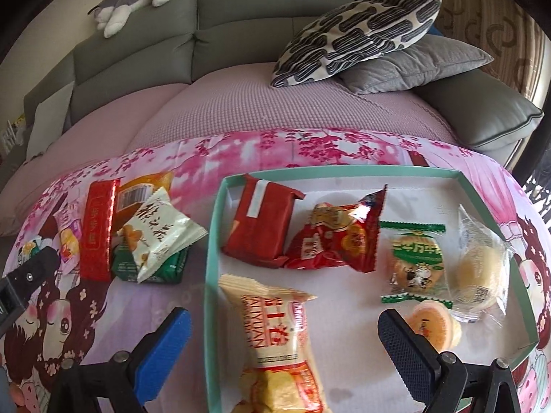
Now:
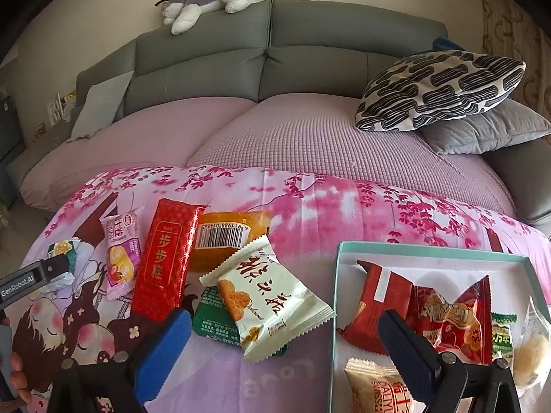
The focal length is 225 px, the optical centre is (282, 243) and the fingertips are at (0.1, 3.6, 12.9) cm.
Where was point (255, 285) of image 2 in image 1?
[147, 223]
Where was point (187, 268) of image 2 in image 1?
[111, 229]
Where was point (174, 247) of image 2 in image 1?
[101, 215]
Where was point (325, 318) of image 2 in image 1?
[197, 237]
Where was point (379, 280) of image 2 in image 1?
[252, 197]
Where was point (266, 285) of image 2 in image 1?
[155, 222]
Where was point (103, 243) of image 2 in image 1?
[58, 233]
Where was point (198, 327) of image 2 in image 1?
[116, 269]
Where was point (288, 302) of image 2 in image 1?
[171, 230]
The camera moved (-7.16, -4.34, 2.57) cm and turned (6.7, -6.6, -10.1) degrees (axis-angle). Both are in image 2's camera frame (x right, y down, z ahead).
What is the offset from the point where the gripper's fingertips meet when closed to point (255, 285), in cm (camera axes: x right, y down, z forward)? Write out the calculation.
Same point in image 1: (147, 223)
Lens distortion: too large to triangulate
Depth ≈ 15.0 cm
Right of the camera = (x − centre x) × depth ÷ focal length = (255 − 282) × 15.0 ÷ 225 = -1.8 cm
Down from the camera = (y − centre y) × depth ÷ focal length = (285 − 243) × 15.0 ÷ 225 = 2.8 cm
From the fingertips = (right, down, depth) − fingertips = (-1.8, 2.8, 15.0) − (0.1, 3.6, 12.9) = (-1.9, -0.8, 2.1) cm
Between the fingers? no
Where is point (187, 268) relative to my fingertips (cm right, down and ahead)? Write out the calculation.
Same point in image 1: (111, 229)
Lens distortion: too large to triangulate
Depth ≈ 18.1 cm
Right of the camera ≈ -8.3 cm
Down from the camera ≈ 2.1 cm
From the fingertips = (right, down, depth) − fingertips = (-8.3, 2.1, 18.1) − (0.1, 3.6, 12.9) = (-8.4, -1.5, 5.2) cm
Between the fingers? no
